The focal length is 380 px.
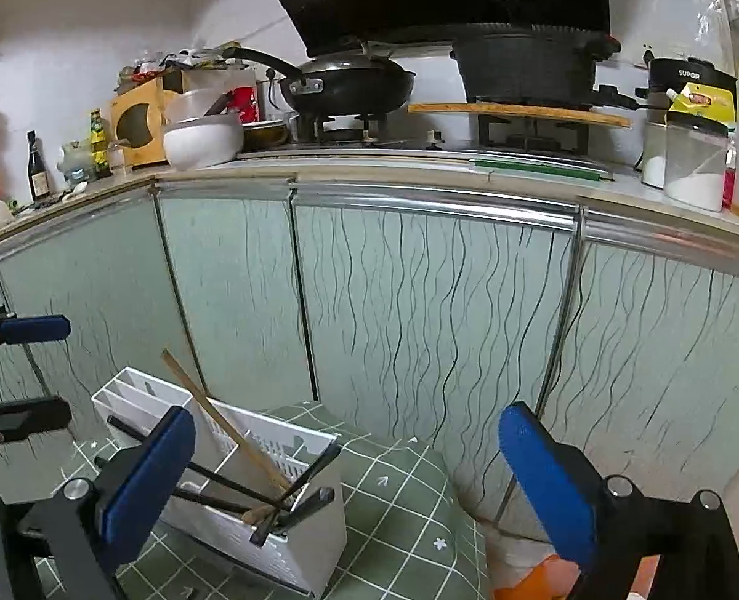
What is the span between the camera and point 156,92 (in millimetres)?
897

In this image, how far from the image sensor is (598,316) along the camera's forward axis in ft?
1.399

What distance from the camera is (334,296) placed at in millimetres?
660

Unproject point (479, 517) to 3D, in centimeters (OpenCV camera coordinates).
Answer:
(24.9, 47.5, 70.9)

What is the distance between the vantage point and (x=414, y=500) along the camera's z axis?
0.398 m

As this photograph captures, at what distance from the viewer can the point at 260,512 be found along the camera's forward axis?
211 mm

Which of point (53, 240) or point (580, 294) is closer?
point (580, 294)

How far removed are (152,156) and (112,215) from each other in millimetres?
395

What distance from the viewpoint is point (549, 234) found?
434 millimetres

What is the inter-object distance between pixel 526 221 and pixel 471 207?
7.5cm

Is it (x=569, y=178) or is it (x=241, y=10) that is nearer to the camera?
(x=569, y=178)

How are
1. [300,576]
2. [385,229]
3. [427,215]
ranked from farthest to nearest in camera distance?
[385,229] → [427,215] → [300,576]

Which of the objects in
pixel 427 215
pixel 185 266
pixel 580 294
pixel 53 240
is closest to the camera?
pixel 580 294

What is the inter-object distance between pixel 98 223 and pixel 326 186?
56.1 centimetres

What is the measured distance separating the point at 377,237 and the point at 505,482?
1.679 feet

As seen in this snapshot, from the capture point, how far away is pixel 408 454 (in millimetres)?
472

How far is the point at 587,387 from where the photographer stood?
0.469 meters

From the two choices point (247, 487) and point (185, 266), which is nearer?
point (247, 487)

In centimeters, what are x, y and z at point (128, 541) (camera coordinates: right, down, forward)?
(-5.3, 5.5, 5.9)

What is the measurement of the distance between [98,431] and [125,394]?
699mm

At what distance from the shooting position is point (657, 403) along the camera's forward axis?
1.359ft

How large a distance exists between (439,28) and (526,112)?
1.714 feet

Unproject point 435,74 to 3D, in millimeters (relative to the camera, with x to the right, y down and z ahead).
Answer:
(197, -640, 931)
